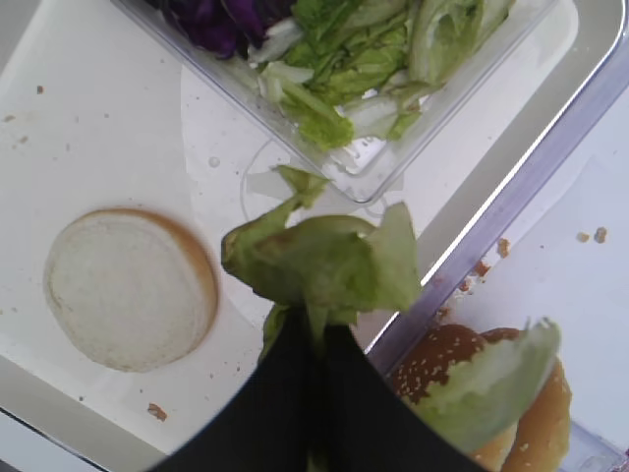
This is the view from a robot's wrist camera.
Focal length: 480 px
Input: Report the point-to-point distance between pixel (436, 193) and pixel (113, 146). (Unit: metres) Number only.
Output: 0.178
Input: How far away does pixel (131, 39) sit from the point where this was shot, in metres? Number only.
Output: 0.250
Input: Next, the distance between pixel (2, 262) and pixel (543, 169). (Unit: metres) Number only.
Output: 0.307
